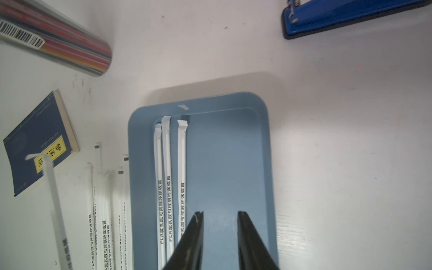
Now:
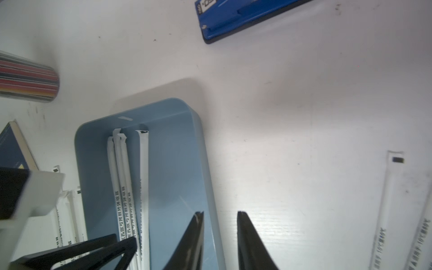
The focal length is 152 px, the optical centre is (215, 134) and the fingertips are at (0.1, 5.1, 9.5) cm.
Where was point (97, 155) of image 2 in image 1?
[146, 141]
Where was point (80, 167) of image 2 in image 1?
[133, 149]
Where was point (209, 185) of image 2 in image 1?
[271, 187]
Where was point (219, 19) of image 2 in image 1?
[313, 15]
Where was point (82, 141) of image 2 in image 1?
[136, 124]
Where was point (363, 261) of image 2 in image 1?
out of view
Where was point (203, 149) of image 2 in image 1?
[267, 149]
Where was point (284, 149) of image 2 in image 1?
[360, 160]
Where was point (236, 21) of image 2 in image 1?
[327, 19]
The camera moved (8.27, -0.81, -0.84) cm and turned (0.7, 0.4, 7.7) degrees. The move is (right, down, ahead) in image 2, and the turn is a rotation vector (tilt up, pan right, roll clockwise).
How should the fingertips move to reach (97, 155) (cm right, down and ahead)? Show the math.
In image 1: (146, 141)
Lens distortion: small
Without the rotation = (146, 141) rotated by (-0.7, -0.4, -7.7) degrees = (146, 152)
Shift in x = 146 − 97 = 49 px
Pixels from centre = 146 − 215 = -69 px
Depth = (focal length × move right − pixels from centre × move ahead) ÷ shift = (152 × 8.27 − (-69) × (-0.84)) ÷ 49 = (1257.04 − 57.96) ÷ 49 = 1199.08 ÷ 49 = 24.5 cm
Right of the camera ≈ -19.1 cm
Down from the camera ≈ 3.2 cm
From the fingertips = (right, down, depth) − fingertips = (-19.1, 3.2, 24.5) − (0.1, 5.1, 9.5) = (-19.2, -1.9, 15.0) cm
Between the fingers? no
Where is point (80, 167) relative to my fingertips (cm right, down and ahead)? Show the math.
In image 1: (133, 149)
Lens distortion: small
Without the rotation = (133, 149) rotated by (-0.7, -0.4, -7.7) degrees = (134, 162)
Shift in x = 134 − 80 = 54 px
Pixels from centre = 134 − 215 = -81 px
Depth = (focal length × move right − pixels from centre × move ahead) ÷ shift = (152 × 8.27 − (-81) × (-0.84)) ÷ 54 = (1257.04 − 68.04) ÷ 54 = 1189 ÷ 54 = 22.0 cm
Right of the camera ≈ -19.7 cm
Down from the camera ≈ 4.4 cm
From the fingertips = (right, down, depth) − fingertips = (-19.7, 4.4, 22.0) − (0.1, 5.1, 9.5) = (-19.8, -0.7, 12.5) cm
Between the fingers? no
